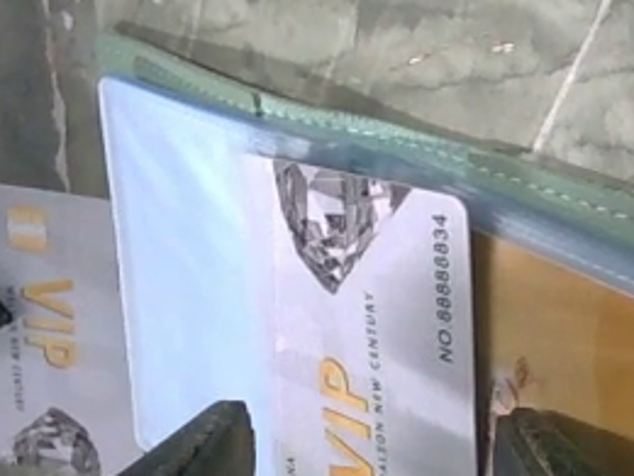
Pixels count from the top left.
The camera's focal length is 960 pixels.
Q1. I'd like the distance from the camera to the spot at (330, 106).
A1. 0.172 m from the camera.

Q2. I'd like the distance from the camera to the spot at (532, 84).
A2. 0.140 m from the camera.

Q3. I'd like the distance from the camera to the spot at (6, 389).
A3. 0.249 m from the camera.

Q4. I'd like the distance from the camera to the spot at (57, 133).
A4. 0.246 m from the camera.

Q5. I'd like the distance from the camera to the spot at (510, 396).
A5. 0.150 m from the camera.

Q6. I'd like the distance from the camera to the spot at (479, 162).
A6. 0.151 m from the camera.

